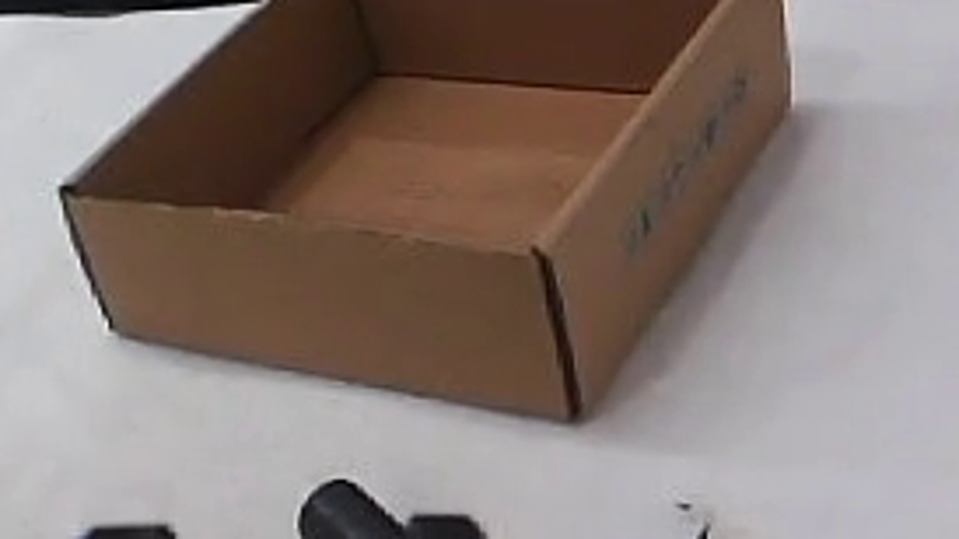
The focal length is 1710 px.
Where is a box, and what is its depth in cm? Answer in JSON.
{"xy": [446, 173], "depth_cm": 50.7}
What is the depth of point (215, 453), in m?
0.422
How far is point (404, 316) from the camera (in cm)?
40.8
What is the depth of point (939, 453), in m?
0.360
